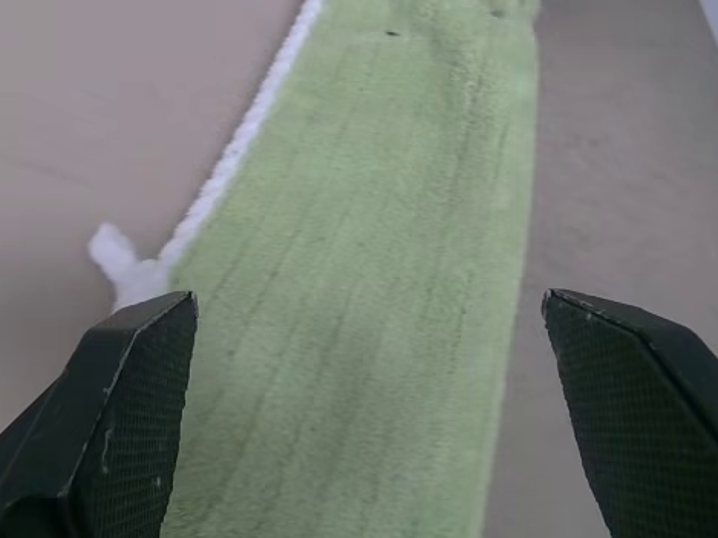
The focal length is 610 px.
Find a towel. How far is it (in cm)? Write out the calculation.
Location: (349, 244)
Edges: (90, 246), (519, 280)
Size in pixels = sqrt((519 - 90)^2 + (280 - 246)^2) = 430 px
True size ≈ 14.0 cm
Depth = focal length * true size / size in pixels = 610 * 14.0 / 430 = 19.9 cm
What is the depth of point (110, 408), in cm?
6.6
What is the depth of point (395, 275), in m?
0.195
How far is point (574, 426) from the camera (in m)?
0.094
